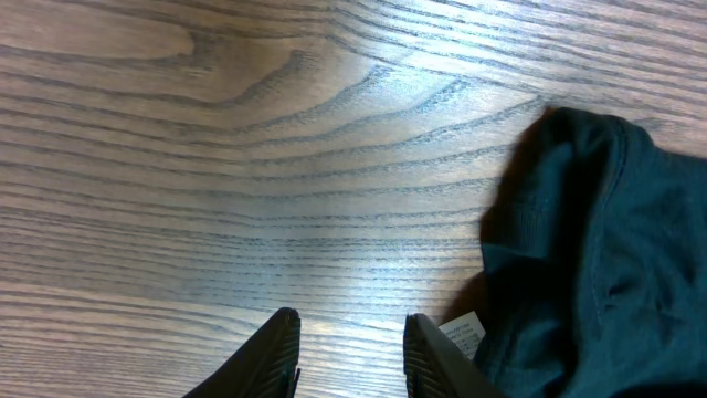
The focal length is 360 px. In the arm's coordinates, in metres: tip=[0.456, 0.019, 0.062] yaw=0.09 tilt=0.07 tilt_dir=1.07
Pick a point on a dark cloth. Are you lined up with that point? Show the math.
Dark cloth: at (594, 236)
Going straight down, the gripper lands at: (346, 217)
Error right in the image ~ 0.107 m
Error up in the image ~ -0.005 m
Image right, in the arm's axes = (cos(yaw), sin(yaw)) = (cos(0.09), sin(0.09)) = (0.996, 0.090)
Image up, in the arm's axes = (-sin(yaw), cos(yaw)) = (-0.090, 0.996)
Move = error right * image right + error up * image up = 0.107 * (0.996, 0.090) + (-0.005) * (-0.090, 0.996) = (0.107, 0.005) m
New position = tip + move = (0.456, 0.019) + (0.107, 0.005) = (0.563, 0.024) m
Length of the move = sqrt(0.107**2 + 0.005**2) = 0.107 m
Lined up (within 0.02 m)? 0.107 >= 0.02, so no
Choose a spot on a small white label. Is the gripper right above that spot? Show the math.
Small white label: at (462, 330)
Going straight down, the gripper lands at: (346, 217)
Error right in the image ~ 0.059 m
Error up in the image ~ -0.065 m
Image right, in the arm's axes = (cos(yaw), sin(yaw)) = (cos(0.09), sin(0.09)) = (0.996, 0.090)
Image up, in the arm's axes = (-sin(yaw), cos(yaw)) = (-0.090, 0.996)
Move = error right * image right + error up * image up = 0.059 * (0.996, 0.090) + (-0.065) * (-0.090, 0.996) = (0.065, -0.059) m
New position = tip + move = (0.456, 0.019) + (0.065, -0.059) = (0.521, -0.040) m
Length of the move = sqrt(0.065**2 + (-0.059)**2) = 0.088 m
Lined up (within 0.02 m)? 0.088 >= 0.02, so no
